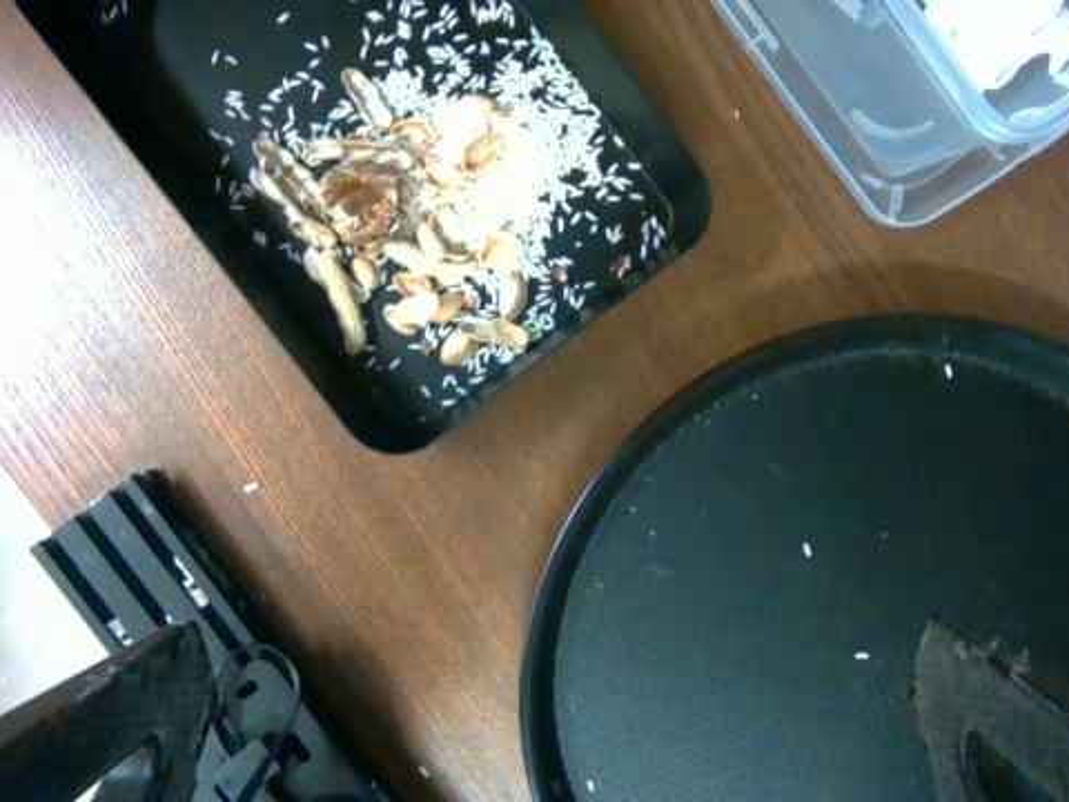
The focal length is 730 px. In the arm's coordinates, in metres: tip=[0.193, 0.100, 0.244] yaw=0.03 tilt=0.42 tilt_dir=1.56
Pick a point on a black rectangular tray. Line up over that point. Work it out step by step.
Black rectangular tray: pixel (145, 47)
Where the gripper would land: (556, 455)
Error right in the picture ≈ -0.197 m
Error up in the picture ≈ 0.192 m
Picture right, in the arm's axes = (cos(yaw), sin(yaw)) = (cos(0.03), sin(0.03)) = (1.000, 0.030)
Picture up, in the arm's axes = (-sin(yaw), cos(yaw)) = (-0.030, 1.000)
Move = error right × picture right + error up × picture up = -0.197 × (1.000, 0.030) + 0.192 × (-0.030, 1.000) = (-0.203, 0.186) m
Target = tip + move = (0.193, 0.100) + (-0.203, 0.186) = (-0.010, 0.286) m
Length of the move = √((-0.203)² + 0.186²) = 0.275 m
Already lined up (within 0.02 m)? 0.275 ≥ 0.02, so no
